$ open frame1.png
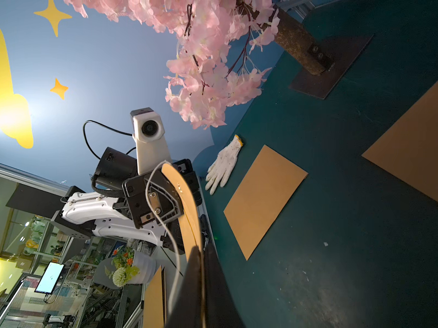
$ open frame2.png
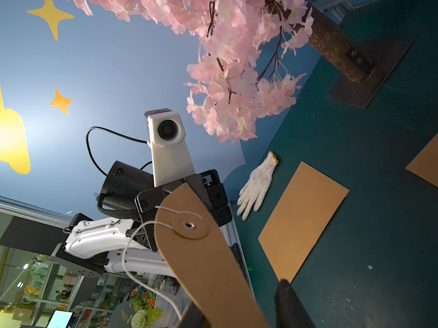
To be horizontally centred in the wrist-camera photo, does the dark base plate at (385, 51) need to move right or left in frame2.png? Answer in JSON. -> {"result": "left"}
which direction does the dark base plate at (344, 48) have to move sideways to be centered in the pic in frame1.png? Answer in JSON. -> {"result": "left"}
